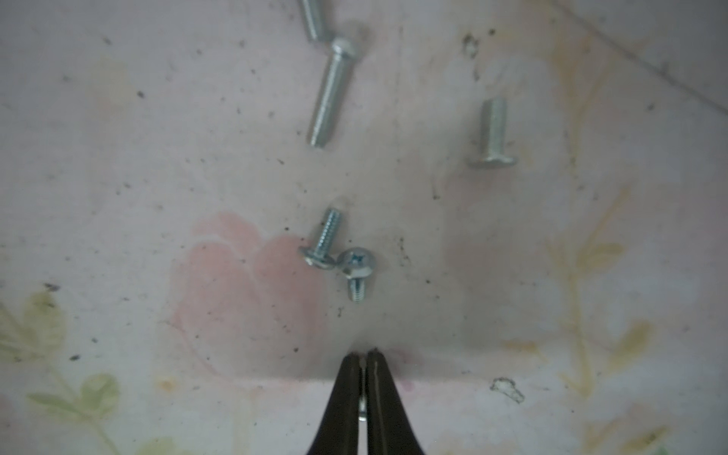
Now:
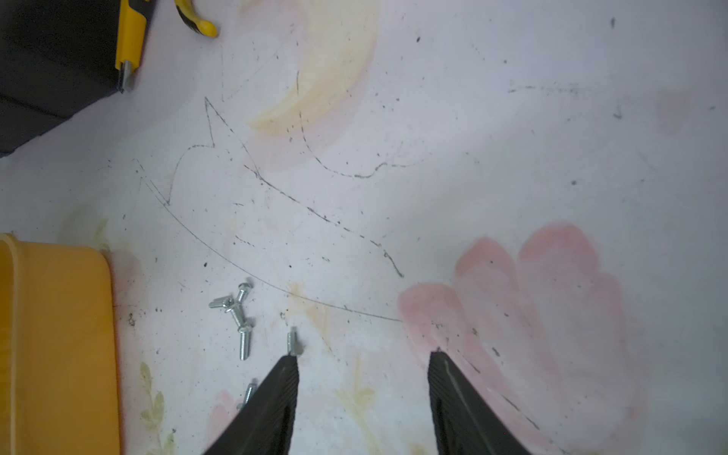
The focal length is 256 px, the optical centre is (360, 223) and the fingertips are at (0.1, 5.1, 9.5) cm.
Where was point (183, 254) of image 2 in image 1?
out of view
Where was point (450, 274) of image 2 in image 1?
out of view
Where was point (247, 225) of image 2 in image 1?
out of view
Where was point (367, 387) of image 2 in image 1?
[614, 241]
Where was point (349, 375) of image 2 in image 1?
[589, 218]
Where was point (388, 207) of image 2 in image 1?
out of view
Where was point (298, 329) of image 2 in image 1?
[509, 98]
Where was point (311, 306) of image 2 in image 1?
[572, 42]
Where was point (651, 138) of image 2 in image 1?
out of view
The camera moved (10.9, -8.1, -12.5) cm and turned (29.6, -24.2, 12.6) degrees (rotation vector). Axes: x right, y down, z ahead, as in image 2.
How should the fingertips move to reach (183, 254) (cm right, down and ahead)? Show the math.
Match in image 1: out of view, so can't triangulate
Depth ≈ 23.8 cm
Right of the camera = (x - centre x) × depth / focal length = (183 - 360) × 23.8 / 256 = -16.5 cm
Down from the camera = (y - centre y) × depth / focal length = (254 - 223) × 23.8 / 256 = 2.9 cm
Offset = (right, down, depth) - fingertips = (-16.5, 2.9, 23.8) - (0.1, 5.1, 9.5) = (-16.6, -2.2, 14.3) cm
Between the fingers? no
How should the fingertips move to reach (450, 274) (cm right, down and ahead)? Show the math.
Match in image 1: out of view, so can't triangulate
Depth ≈ 14.9 cm
Right of the camera ≈ 5.3 cm
Down from the camera ≈ 2.8 cm
Offset = (right, down, depth) - fingertips = (5.3, 2.8, 14.9) - (0.1, 5.1, 9.5) = (5.2, -2.3, 5.4) cm
Between the fingers? no
